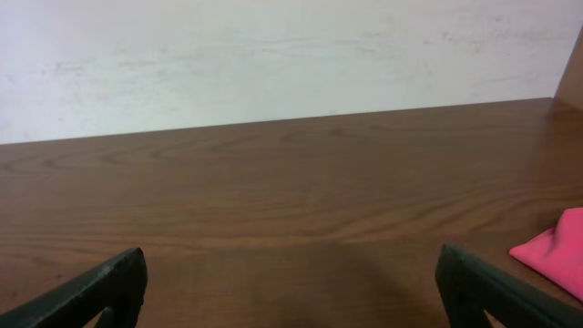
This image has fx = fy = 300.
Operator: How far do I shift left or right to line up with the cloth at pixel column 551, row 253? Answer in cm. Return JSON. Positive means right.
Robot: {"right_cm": 23.4}
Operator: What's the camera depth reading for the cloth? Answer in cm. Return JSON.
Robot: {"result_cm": 26.2}
